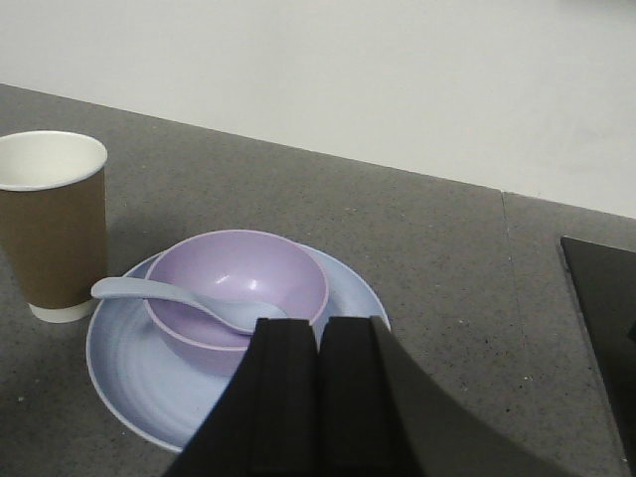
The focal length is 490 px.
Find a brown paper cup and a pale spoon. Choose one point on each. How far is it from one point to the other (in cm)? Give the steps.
Brown paper cup: pixel (50, 224), depth ≈ 33.5 cm
Pale spoon: pixel (160, 294), depth ≈ 33.2 cm
Difference across the image ≈ 8.9 cm
Depth difference = 33.5 − 33.2 = 0.3 cm
Distance = √(difference across the image² + depth difference²) = √(8.9² + 0.3²) = 8.9 cm
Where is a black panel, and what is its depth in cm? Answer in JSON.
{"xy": [601, 318], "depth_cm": 45.8}
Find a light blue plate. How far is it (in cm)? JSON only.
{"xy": [150, 369], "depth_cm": 34.8}
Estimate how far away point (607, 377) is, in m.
0.399
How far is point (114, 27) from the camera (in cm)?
70.4
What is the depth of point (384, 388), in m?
0.086
